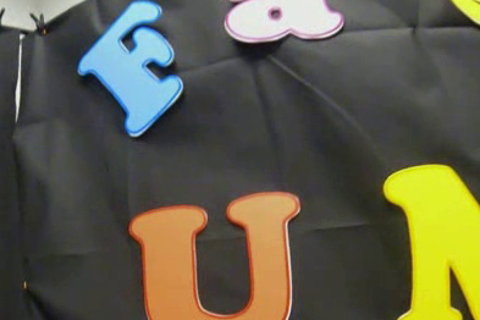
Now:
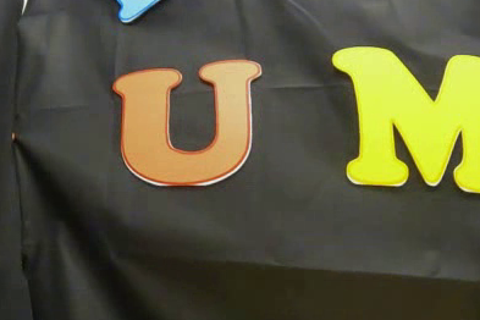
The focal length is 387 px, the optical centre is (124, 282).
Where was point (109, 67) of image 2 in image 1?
[122, 199]
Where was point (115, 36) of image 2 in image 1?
[124, 155]
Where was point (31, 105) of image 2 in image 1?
[40, 248]
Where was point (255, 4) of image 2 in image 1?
[285, 105]
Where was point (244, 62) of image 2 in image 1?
[279, 196]
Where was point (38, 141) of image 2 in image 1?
[53, 293]
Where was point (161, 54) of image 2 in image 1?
[180, 181]
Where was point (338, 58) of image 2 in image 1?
[391, 184]
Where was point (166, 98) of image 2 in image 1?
[192, 246]
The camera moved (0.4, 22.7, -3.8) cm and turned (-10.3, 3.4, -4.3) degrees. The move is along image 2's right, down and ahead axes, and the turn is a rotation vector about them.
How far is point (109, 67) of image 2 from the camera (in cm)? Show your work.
Match in image 1: (122, 199)
Lens distortion: too large to triangulate
Estimated depth ≈ 75.2 cm
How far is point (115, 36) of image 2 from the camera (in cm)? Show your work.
Match in image 1: (124, 155)
Lens distortion: too large to triangulate
Estimated depth ≈ 72.4 cm
